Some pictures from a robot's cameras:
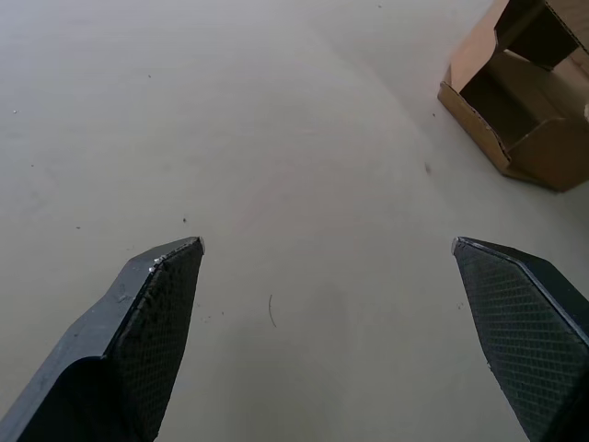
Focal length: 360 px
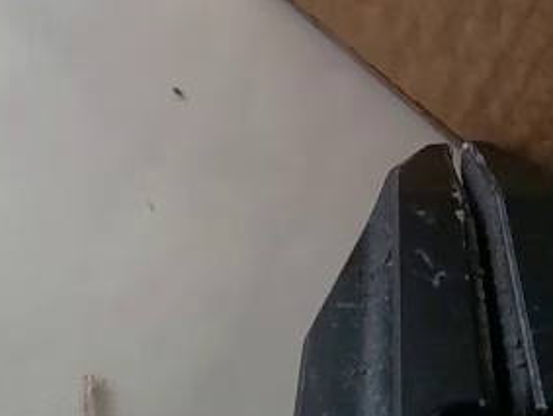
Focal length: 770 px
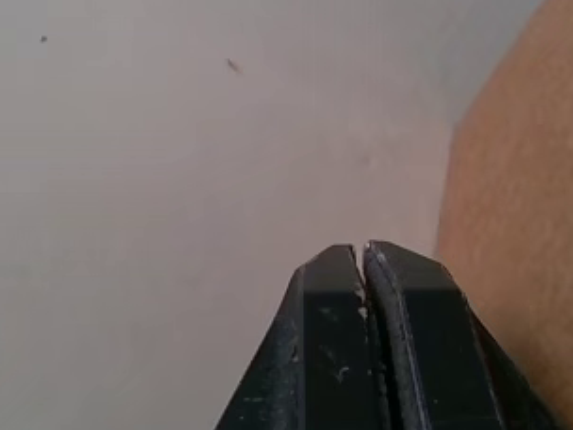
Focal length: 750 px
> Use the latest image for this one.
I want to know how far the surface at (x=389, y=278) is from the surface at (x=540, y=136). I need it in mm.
Roughly 42 millimetres.
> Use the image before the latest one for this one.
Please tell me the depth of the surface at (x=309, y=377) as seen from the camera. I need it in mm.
Roughly 66 millimetres.
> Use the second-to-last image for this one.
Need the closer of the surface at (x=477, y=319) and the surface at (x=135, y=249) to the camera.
The surface at (x=477, y=319).
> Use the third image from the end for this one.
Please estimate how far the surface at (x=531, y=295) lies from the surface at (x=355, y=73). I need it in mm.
Roughly 174 millimetres.
